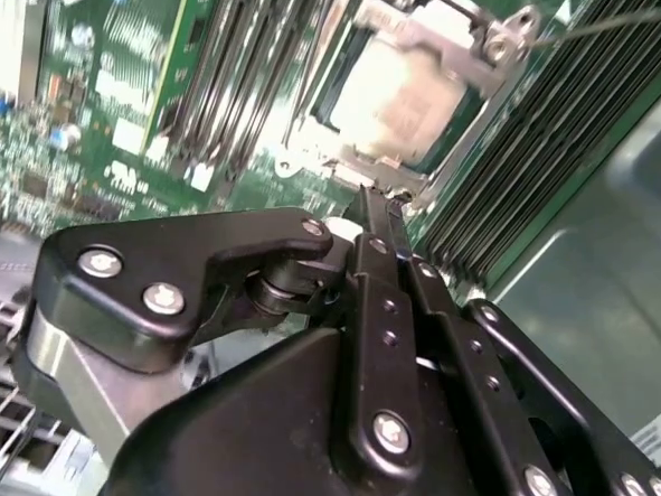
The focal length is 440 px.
Of pixel x=345, y=324 and pixel x=454, y=187, is the latter farther from the camera? (Y/N)
Y.

Give me the range from the camera to pixel x=304, y=413.
Roughly 6.7 cm.

Has pixel x=39, y=130 got more than 30 cm of space between it and the camera? (Y/N)
N.

For this image, determine the depth of pixel x=555, y=31.
Roughly 16.0 cm.

Can you tell how far pixel x=613, y=487 is from the camera?
Roughly 7.6 cm.

What's the distance to pixel x=547, y=273 from the camera position?
Roughly 19.4 cm.

